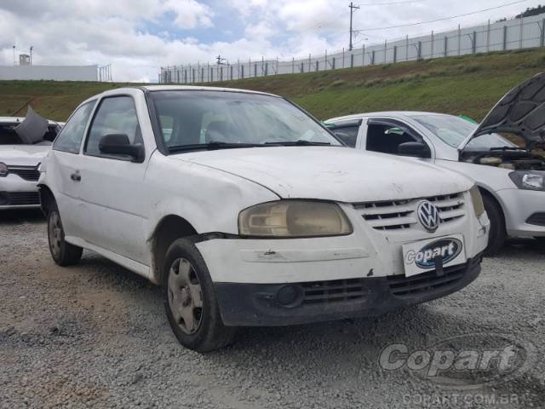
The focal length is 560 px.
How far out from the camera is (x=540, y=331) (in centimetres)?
357

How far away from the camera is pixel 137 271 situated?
383 centimetres

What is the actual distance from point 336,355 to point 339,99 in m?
41.4

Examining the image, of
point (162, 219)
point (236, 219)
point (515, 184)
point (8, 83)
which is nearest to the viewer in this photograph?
point (236, 219)

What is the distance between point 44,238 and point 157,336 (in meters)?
4.18

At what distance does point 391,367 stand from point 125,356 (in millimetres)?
1505

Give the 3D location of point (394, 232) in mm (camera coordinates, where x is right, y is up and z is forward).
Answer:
(621, -141, 2855)

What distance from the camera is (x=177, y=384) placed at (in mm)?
2871

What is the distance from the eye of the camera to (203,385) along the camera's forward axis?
287 cm

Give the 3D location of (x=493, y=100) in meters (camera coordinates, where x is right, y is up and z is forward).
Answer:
(10.99, 5.19, 27.95)

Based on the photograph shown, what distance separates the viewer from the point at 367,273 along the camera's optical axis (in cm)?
279

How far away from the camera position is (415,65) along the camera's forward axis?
49.8 metres

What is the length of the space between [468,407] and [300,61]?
73.5 metres

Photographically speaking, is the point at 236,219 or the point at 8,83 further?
the point at 8,83

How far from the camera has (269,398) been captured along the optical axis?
8.95ft

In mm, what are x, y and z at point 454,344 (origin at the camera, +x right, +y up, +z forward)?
(1084, -836, 3352)

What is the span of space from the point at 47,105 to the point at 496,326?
60017 mm

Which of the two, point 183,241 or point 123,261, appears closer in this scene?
point 183,241

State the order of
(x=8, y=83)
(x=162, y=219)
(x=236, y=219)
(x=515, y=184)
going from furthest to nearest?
(x=8, y=83) → (x=515, y=184) → (x=162, y=219) → (x=236, y=219)

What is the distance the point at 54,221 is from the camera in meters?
5.48

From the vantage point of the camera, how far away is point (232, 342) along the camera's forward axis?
3230mm

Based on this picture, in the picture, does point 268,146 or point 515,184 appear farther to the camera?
point 515,184

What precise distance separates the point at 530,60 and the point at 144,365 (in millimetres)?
38573
